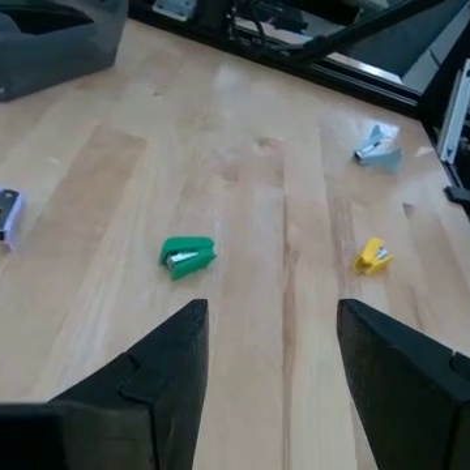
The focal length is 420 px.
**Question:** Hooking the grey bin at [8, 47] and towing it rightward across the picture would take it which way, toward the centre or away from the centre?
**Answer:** toward the centre

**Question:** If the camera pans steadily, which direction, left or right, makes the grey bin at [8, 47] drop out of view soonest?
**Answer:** right

